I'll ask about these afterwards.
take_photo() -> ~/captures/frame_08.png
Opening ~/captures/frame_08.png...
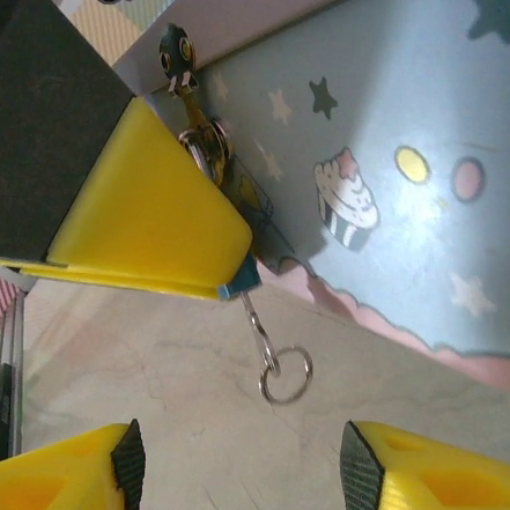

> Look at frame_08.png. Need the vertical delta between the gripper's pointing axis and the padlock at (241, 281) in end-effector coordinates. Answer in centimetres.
Up by 2.5 cm.
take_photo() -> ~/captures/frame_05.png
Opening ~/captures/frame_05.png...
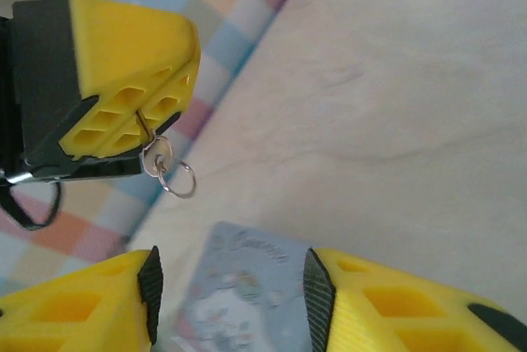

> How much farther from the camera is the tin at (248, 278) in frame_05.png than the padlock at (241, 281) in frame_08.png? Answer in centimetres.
23.5 cm.
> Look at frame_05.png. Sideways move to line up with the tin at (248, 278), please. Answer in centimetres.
Right by 1.9 cm.
